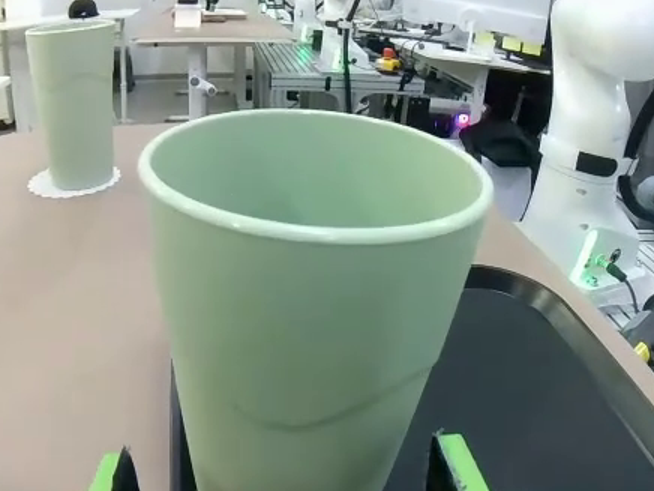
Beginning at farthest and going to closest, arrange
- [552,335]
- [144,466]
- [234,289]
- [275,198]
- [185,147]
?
[552,335] > [144,466] > [275,198] > [185,147] > [234,289]

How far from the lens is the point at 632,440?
0.261m

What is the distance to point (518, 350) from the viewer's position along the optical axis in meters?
0.327

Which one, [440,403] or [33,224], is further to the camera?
[33,224]

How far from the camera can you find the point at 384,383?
0.404 feet

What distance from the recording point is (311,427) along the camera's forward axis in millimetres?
125

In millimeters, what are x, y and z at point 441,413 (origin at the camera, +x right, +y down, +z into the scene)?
(62, 88, 274)

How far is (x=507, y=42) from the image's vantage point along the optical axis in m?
2.048

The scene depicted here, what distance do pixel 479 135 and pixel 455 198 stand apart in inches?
83.53

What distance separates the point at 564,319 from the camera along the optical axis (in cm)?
35.0

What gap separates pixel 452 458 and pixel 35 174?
0.538 metres

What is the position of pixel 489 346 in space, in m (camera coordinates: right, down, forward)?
(0.103, 0.062, 0.330)

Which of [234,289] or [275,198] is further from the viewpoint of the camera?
[275,198]

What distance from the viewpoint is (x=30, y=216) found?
433 mm

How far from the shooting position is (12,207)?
0.448 meters

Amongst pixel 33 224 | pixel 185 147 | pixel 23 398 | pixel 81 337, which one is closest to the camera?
pixel 185 147

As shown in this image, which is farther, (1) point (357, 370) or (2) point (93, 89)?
(2) point (93, 89)

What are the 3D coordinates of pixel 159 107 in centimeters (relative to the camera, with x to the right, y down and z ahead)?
(-120.4, -102.0, 376.1)

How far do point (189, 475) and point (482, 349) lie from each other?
193mm

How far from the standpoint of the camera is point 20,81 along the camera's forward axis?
10.271 ft

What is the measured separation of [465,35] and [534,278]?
6.388 ft

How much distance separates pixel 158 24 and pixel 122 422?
2.091m

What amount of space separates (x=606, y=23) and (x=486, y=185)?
532 millimetres
